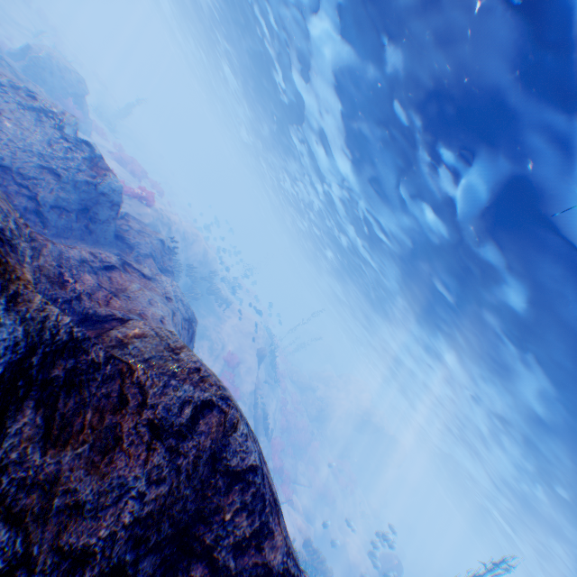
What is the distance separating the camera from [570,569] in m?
17.6

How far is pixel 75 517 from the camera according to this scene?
59.1 inches

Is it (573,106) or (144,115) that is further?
(144,115)

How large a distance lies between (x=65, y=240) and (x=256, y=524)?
7102 millimetres

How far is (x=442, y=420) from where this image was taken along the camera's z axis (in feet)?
85.0

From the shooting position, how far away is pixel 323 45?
11156 mm

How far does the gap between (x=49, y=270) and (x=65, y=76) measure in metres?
21.0

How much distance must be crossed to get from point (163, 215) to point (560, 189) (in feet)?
47.8

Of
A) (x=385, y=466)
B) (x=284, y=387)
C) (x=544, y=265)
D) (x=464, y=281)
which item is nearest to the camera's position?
(x=544, y=265)

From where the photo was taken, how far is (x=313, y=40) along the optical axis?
11.6 meters

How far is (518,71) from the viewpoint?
5.71m

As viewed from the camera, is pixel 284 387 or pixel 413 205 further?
pixel 284 387

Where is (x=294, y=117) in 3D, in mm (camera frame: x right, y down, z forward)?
(368, -10724, 18109)

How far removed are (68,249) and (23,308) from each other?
380 centimetres

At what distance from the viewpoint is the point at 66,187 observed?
689cm

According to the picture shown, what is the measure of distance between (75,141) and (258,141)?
27.9 m

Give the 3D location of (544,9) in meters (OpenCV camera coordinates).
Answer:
(4.32, -4.72, 4.88)

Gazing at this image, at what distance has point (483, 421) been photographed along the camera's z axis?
56.5 ft

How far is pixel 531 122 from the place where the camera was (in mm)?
5996

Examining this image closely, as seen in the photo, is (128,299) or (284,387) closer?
(128,299)

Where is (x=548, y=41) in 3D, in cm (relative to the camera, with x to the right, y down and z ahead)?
(455, -433, 505)

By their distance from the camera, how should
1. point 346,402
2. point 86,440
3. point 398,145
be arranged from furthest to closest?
point 346,402 → point 398,145 → point 86,440

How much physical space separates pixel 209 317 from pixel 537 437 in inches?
756
